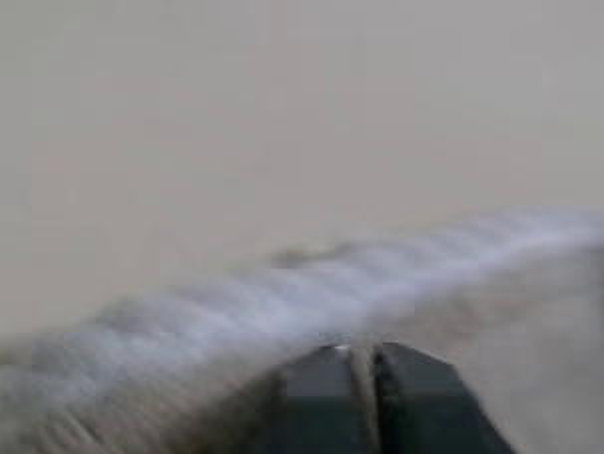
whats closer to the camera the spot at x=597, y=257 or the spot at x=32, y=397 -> the spot at x=32, y=397
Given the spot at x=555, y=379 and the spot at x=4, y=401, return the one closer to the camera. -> the spot at x=4, y=401
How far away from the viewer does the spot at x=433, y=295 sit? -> 5.4 in
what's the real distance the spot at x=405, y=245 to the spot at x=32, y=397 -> 3.3 in
